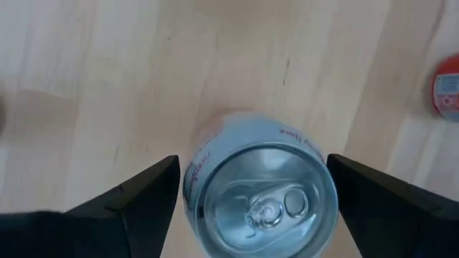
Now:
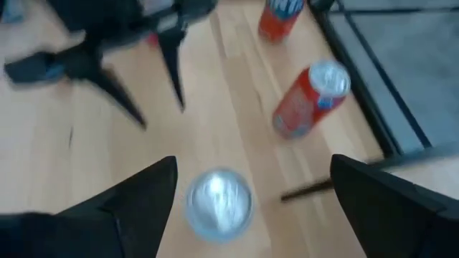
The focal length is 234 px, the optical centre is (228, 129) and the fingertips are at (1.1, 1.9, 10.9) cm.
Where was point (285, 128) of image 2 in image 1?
[445, 105]
